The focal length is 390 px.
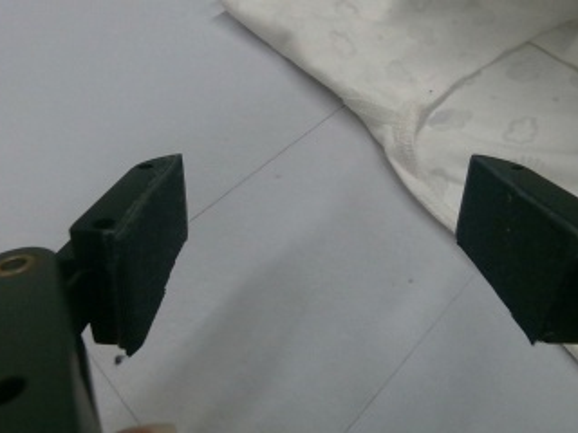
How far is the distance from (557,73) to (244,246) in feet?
0.594

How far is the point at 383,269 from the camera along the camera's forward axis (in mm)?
148

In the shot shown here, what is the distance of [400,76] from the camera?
187 mm

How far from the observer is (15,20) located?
0.666ft

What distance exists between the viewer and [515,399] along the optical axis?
0.128 metres

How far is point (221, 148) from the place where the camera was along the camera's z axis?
17.1 centimetres

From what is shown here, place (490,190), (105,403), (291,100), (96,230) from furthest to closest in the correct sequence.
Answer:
(291,100), (105,403), (490,190), (96,230)

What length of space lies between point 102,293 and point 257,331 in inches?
2.80

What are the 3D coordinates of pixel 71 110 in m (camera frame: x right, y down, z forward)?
(-0.098, -0.048, 0.177)

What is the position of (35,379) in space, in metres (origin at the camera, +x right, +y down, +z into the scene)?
(-0.032, 0.021, 0.050)

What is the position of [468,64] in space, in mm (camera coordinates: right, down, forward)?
(91, -77, 195)

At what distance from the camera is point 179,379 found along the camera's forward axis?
0.127m

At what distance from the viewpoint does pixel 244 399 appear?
125 mm

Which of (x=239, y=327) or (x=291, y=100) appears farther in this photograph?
(x=291, y=100)

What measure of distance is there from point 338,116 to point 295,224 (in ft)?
0.197

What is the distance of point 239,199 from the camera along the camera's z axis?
0.160 metres

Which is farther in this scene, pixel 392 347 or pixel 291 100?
pixel 291 100

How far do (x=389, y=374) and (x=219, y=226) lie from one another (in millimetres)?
82

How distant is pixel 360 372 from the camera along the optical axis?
13.0 centimetres

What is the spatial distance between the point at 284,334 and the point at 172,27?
168mm

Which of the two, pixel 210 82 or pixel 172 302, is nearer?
pixel 172 302

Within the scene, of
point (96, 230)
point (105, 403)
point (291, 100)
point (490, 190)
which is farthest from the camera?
point (291, 100)

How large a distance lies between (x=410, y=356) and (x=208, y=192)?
0.099 m
